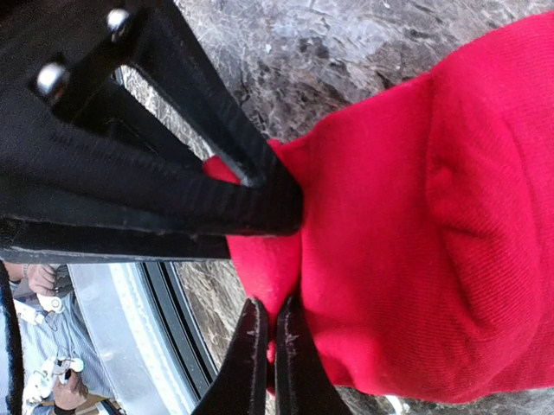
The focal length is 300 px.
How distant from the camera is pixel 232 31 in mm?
94

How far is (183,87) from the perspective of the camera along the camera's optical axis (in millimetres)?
61

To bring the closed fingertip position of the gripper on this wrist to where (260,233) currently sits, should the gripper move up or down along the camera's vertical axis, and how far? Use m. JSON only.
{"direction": "up", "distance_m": 0.024}

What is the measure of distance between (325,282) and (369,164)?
0.034 metres

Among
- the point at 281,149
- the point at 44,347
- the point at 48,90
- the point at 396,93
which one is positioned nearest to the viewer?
the point at 48,90

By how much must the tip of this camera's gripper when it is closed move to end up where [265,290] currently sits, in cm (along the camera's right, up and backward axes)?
(-0.2, 0.7, -0.1)

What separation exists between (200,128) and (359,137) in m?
0.038

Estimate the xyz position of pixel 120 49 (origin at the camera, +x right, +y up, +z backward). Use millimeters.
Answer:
(-33, 35, -54)

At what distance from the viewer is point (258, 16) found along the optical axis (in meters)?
0.084

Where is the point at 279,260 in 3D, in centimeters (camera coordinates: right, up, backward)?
(0.3, -1.5, -8.2)

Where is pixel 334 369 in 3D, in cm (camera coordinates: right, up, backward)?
(2.0, -5.0, -8.1)

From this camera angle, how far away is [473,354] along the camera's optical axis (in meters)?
0.047

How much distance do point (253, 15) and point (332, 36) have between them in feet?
0.113

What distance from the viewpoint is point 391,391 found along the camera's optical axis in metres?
0.066

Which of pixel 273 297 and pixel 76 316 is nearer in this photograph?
pixel 273 297

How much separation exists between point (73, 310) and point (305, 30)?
1004 mm

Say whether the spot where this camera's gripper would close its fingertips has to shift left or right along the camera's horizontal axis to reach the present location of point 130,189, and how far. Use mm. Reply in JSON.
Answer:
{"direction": "left", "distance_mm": 24}

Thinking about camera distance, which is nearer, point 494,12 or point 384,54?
point 494,12

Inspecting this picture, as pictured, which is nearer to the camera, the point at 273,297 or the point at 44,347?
the point at 273,297

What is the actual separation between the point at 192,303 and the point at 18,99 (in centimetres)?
12.8

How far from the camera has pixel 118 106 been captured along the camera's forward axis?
7.4 cm

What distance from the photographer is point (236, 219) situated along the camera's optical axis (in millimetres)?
62

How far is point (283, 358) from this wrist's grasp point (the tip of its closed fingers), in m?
0.026

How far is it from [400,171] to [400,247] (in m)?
0.018

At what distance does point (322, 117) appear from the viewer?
0.248ft

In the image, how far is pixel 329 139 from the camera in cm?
7.2

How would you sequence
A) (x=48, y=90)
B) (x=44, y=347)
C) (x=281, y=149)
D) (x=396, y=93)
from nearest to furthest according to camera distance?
(x=48, y=90) < (x=396, y=93) < (x=281, y=149) < (x=44, y=347)
